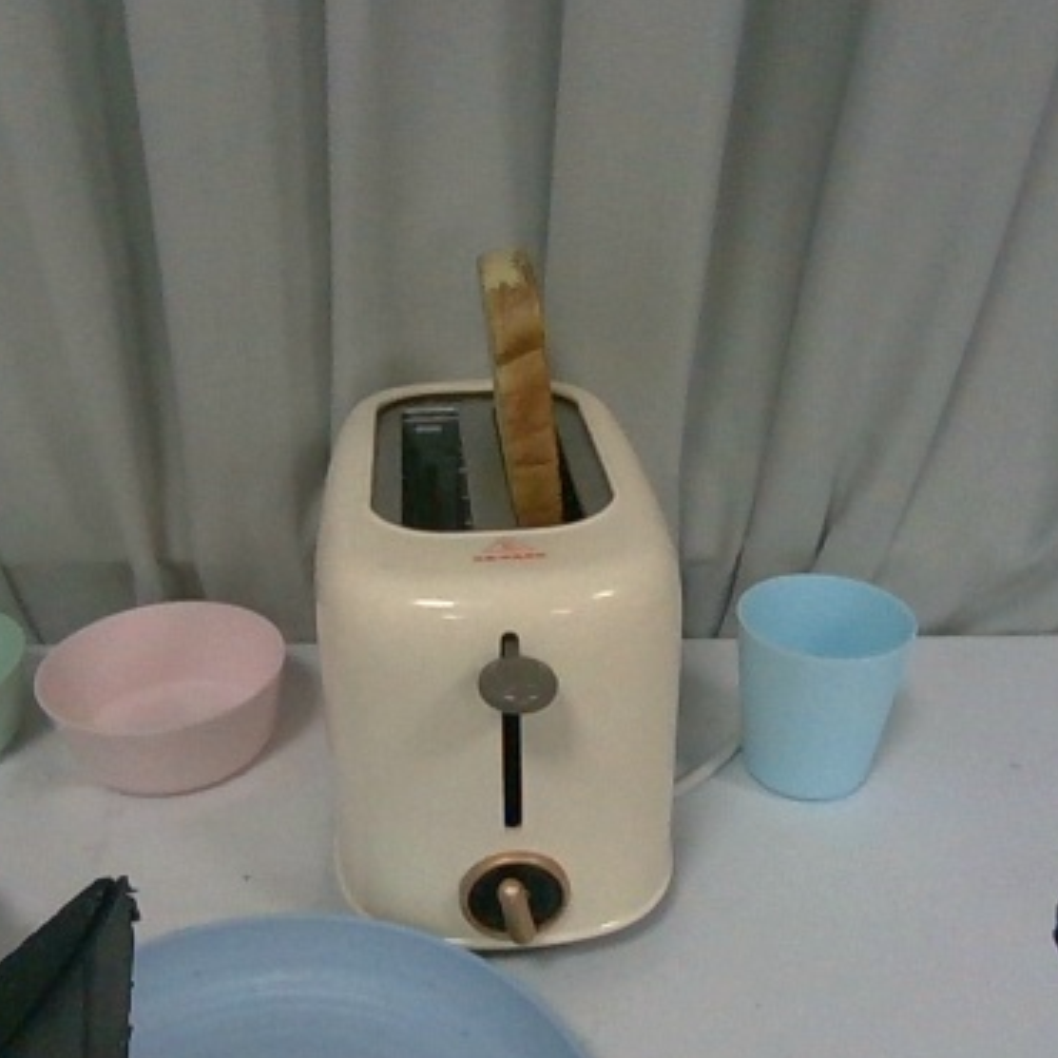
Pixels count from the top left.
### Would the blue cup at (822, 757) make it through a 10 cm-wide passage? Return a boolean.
true

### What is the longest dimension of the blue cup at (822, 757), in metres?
0.101 m or so.

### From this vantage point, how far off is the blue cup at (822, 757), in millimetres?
Somewhere near 493 mm.

